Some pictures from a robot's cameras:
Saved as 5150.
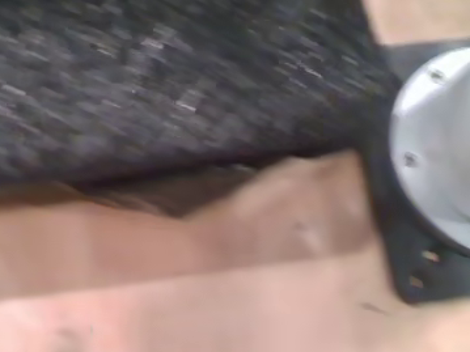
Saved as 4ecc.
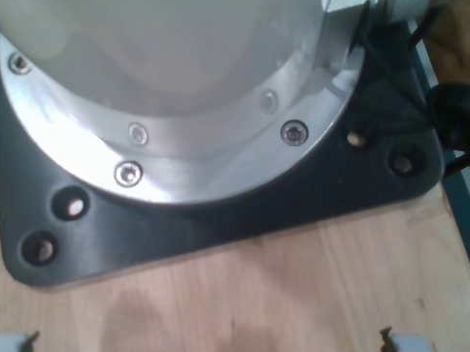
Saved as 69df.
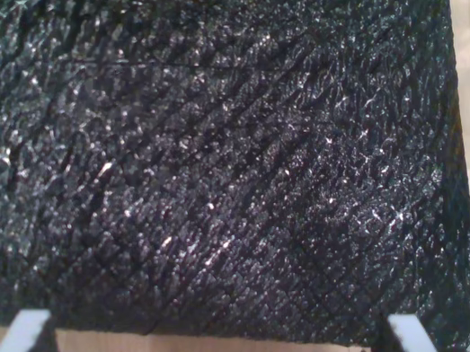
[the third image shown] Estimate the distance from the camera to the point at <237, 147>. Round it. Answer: 23cm.
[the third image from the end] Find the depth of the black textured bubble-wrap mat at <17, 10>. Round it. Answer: 33cm.
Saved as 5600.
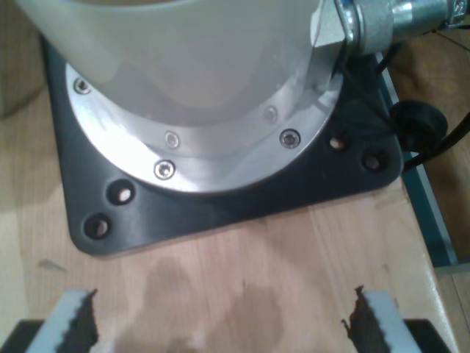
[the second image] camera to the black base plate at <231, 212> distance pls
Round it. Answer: 19cm.
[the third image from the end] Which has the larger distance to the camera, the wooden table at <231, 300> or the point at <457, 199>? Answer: The point at <457, 199>.
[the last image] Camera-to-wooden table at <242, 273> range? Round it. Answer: 19cm.
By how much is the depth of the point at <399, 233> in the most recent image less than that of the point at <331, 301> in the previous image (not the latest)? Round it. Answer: 3cm.
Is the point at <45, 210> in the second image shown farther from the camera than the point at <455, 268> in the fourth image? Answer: Nope.
